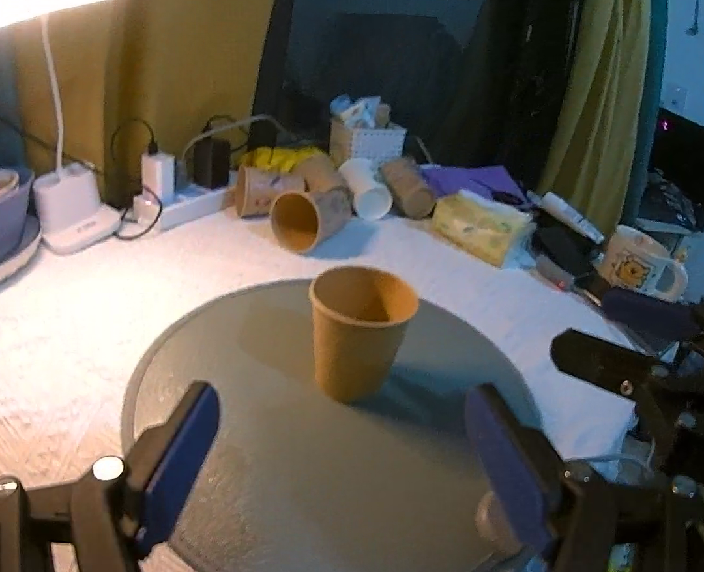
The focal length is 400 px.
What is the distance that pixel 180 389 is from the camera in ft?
0.856

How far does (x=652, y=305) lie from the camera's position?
16.6 centimetres

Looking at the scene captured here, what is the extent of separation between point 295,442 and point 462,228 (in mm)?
375

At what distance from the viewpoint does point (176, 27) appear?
1.302 feet

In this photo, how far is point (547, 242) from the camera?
539mm

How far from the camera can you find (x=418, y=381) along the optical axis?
1.008 feet

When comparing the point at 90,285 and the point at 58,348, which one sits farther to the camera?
the point at 90,285

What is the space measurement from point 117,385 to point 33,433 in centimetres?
7.8

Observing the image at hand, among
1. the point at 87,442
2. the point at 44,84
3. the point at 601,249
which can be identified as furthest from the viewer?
the point at 601,249

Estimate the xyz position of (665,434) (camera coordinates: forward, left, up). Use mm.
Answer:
(86, -95, -44)

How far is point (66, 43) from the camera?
30.3 centimetres

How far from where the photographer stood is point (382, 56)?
2.468 feet

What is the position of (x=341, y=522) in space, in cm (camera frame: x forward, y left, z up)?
(19.9, 0.5, -13.5)

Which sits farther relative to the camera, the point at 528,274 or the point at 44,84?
the point at 528,274

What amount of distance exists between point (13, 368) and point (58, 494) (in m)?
0.264

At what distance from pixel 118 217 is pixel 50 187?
10.1cm

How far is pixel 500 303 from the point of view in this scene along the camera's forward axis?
430mm

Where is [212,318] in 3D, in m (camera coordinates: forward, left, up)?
(0.334, 0.122, -0.029)

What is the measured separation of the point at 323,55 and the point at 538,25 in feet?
2.454

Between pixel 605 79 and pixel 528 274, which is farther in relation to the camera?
pixel 605 79

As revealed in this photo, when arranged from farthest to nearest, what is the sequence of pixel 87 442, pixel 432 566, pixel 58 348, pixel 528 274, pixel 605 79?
pixel 605 79 > pixel 528 274 > pixel 58 348 > pixel 87 442 > pixel 432 566

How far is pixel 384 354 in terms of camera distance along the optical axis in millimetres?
254

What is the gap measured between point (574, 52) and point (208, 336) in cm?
122.4
